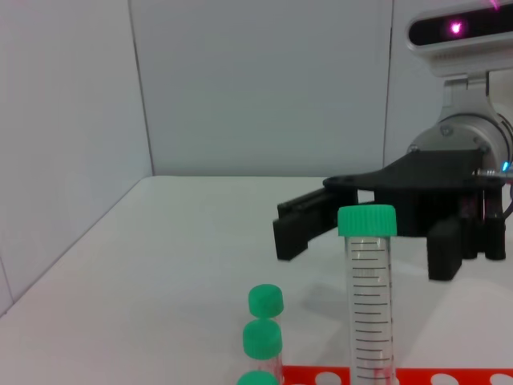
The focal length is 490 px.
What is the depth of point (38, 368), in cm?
41.3
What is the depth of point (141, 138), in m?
0.810
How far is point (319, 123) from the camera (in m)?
0.786
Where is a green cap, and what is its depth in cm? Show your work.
Location: (262, 344)
Edge pixels: (262, 318), (262, 359)
Apparent size = 359 - 318 = 41 px
True size: about 2.2 cm
Depth = focal length * true size / apparent size = 490 * 2.2 / 41 = 26.3 cm
